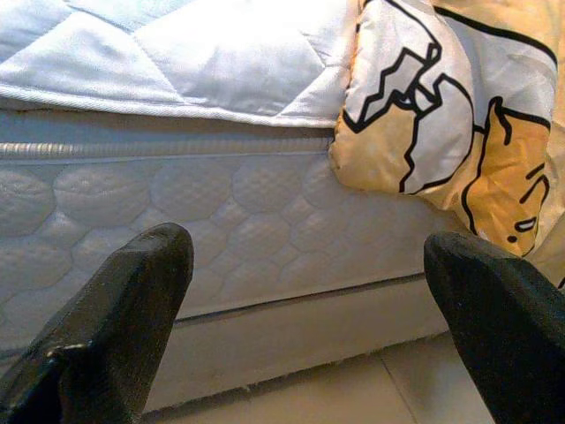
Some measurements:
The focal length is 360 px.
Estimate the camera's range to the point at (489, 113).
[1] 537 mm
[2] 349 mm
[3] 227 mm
[2]
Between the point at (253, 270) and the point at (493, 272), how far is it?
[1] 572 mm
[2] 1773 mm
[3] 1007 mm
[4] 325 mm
[4]
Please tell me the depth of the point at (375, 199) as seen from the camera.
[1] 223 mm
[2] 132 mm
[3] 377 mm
[3]
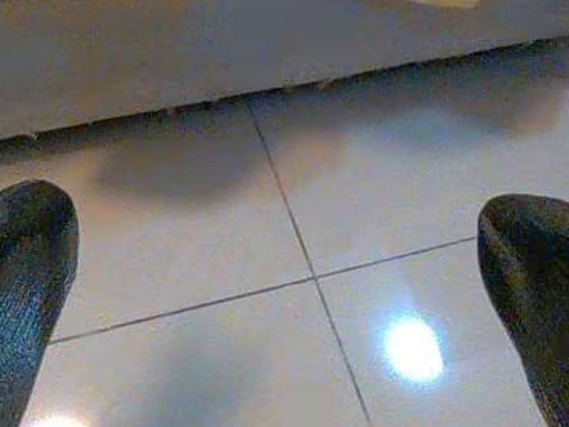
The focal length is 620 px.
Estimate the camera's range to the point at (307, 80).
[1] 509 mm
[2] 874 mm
[2]
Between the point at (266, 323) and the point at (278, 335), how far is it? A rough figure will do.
20 mm
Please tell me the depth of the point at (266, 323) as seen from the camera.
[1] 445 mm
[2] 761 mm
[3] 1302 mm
[2]
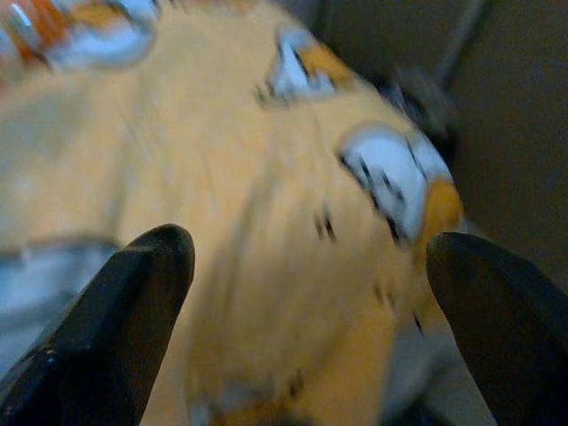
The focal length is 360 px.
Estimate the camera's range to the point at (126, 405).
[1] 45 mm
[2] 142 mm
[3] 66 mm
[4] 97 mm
[3]
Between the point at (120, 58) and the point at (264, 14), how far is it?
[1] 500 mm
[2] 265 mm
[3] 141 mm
[2]
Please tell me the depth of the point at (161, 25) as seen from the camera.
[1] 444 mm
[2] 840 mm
[1]
